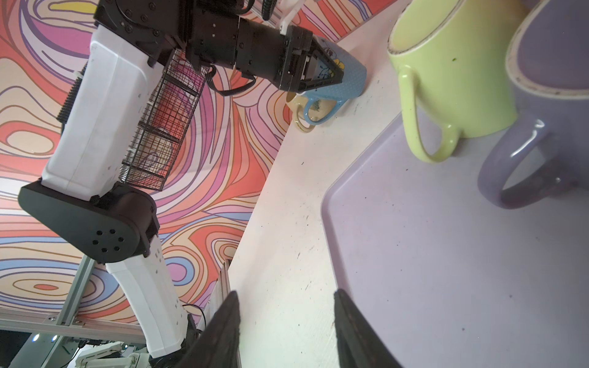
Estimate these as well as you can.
Operator: the depth at the spot at (322,257) (mm)?
Robot: 304
Operator: whats closer to the camera the mug @ (349,81) or the spot at (255,165)
Robot: mug @ (349,81)
Operator: Can you tell me whether the spot at (306,115) or the spot at (511,262) is closer to the camera?
Robot: spot at (511,262)
